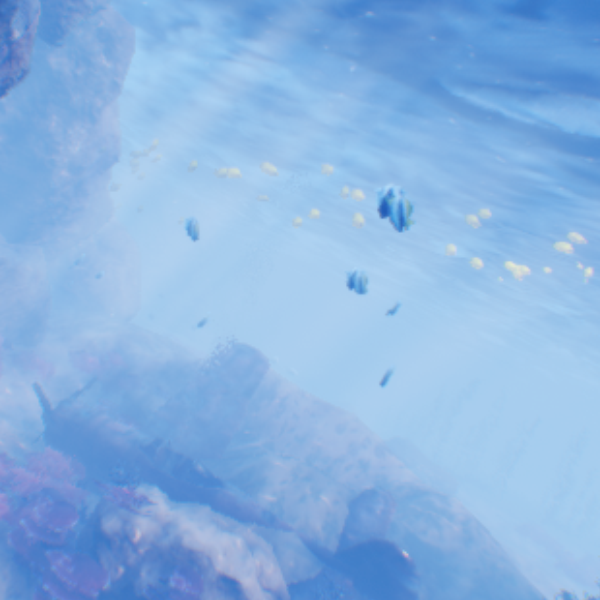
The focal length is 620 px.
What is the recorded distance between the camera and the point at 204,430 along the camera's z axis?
18860 millimetres

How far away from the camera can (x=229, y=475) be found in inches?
653

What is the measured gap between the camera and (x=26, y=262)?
2256cm

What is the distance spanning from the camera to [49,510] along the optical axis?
12808mm

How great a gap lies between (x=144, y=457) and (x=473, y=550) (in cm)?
890

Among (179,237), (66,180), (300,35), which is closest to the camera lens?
(300,35)

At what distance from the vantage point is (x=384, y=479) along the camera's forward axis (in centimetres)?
1996

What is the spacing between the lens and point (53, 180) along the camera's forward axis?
22.4 metres

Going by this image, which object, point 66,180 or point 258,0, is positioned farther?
point 66,180

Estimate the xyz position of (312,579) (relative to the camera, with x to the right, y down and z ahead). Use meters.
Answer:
(0.23, 6.00, 14.14)

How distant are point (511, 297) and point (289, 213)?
16.8 metres

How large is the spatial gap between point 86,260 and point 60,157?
11280mm

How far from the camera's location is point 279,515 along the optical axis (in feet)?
49.5

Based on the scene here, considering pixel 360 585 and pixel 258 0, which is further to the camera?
pixel 258 0

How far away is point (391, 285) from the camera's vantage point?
195 feet

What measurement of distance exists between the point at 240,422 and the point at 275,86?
473 inches

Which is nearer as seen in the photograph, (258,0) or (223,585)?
(223,585)

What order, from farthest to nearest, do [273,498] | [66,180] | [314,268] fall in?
[314,268] → [66,180] → [273,498]

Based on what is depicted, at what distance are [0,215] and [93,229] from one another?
555cm

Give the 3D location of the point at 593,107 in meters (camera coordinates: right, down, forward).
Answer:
(6.75, -4.51, 14.24)

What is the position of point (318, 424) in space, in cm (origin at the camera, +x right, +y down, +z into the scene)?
(57, 414, 2165)

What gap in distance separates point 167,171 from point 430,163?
35.1 m

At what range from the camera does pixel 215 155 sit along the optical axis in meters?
37.7
